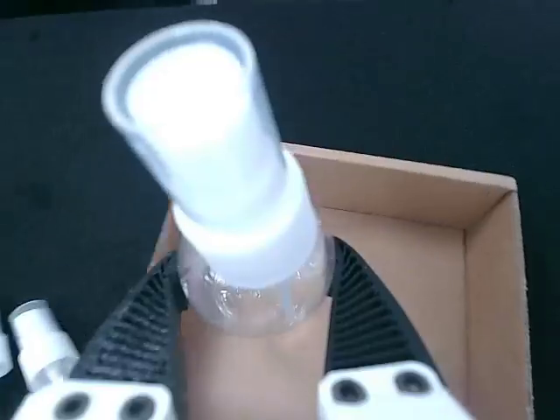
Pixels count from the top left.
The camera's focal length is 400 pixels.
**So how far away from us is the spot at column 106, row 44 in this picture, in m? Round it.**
0.30

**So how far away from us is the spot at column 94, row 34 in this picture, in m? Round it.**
0.30

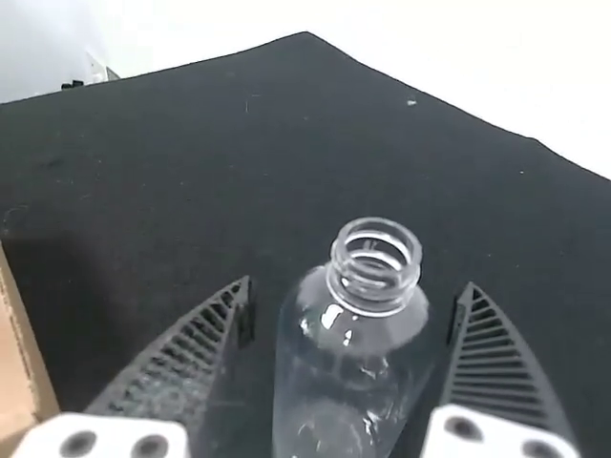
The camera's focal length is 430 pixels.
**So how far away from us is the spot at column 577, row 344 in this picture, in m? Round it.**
0.23

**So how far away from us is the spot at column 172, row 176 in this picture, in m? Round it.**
0.32

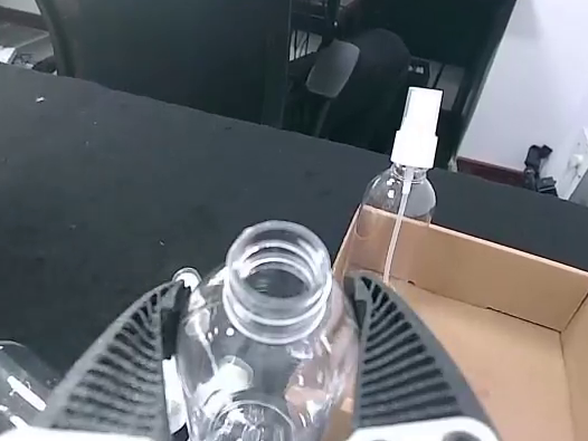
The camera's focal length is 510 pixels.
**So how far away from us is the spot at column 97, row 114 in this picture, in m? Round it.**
0.43

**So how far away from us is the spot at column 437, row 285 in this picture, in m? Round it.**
0.34

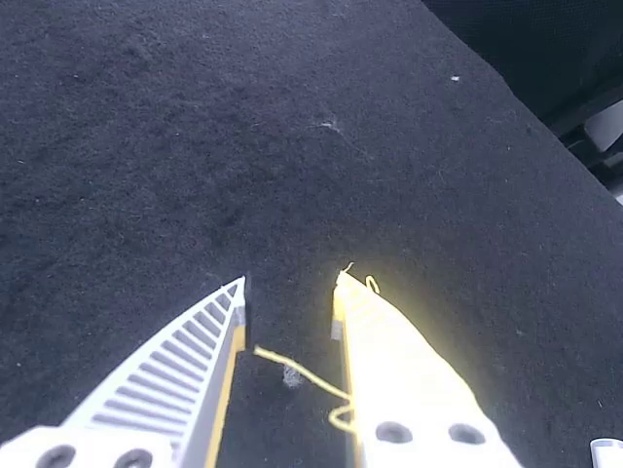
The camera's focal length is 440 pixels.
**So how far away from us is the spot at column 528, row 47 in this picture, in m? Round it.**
0.56

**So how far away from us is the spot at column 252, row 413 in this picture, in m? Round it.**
0.17

